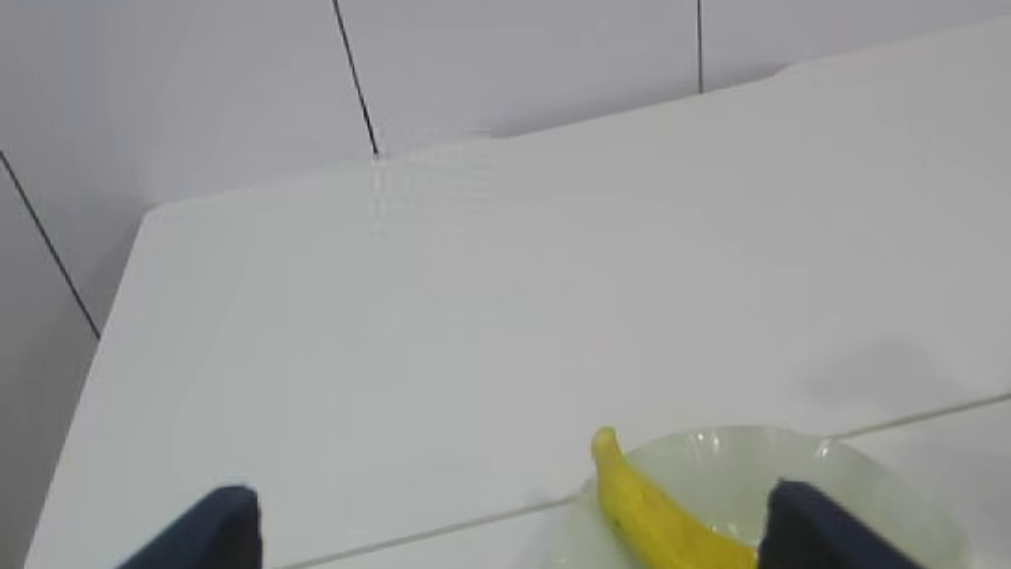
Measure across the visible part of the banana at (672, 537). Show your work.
Physical size ≈ 4.0 cm
Edge pixels: (647, 568), (692, 515)
Apparent size = √((692 − 647)² + (568 − 515)²) = 70 px
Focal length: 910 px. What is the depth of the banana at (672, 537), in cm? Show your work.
Depth = focal length × physical size / apparent size = 910 × 4.0 / 70 = 52.0 cm
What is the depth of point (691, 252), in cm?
83.6
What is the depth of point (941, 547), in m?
0.480
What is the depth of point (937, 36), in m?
1.108
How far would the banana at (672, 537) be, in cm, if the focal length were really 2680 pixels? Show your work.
Depth = focal length × physical size / apparent size = 2680 × 4.0 / 70 = 153.1 cm
